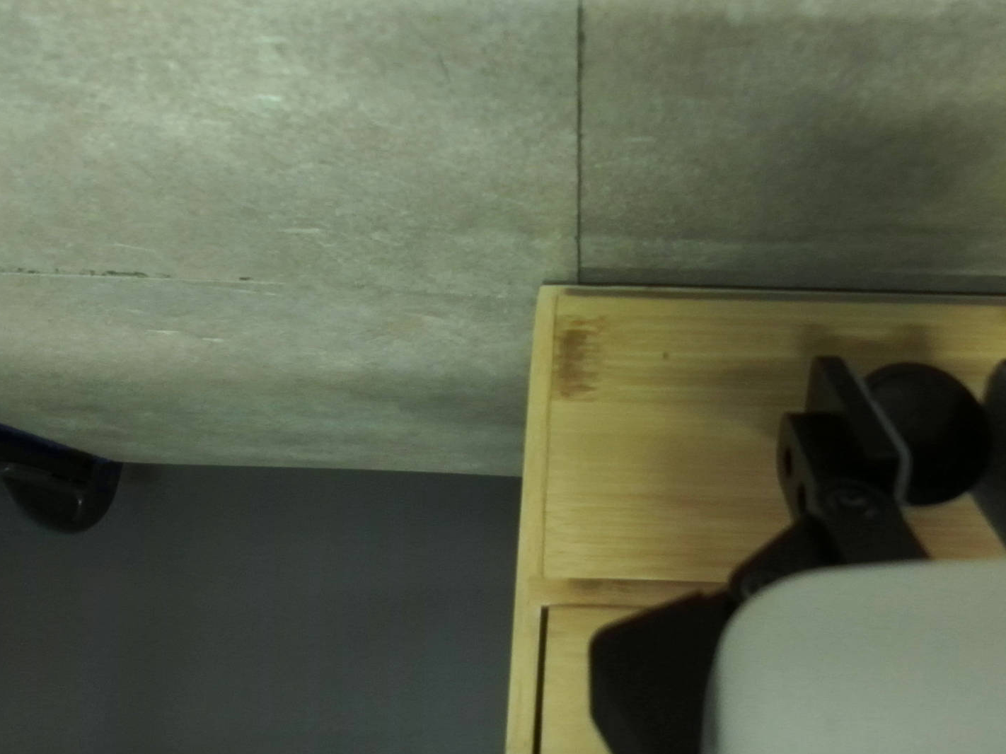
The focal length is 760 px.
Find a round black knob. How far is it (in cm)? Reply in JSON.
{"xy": [932, 433], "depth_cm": 15.6}
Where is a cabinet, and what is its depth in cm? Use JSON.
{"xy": [678, 439], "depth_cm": 18.3}
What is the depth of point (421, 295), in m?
0.223
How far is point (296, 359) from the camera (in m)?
0.286
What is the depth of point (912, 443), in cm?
15.6
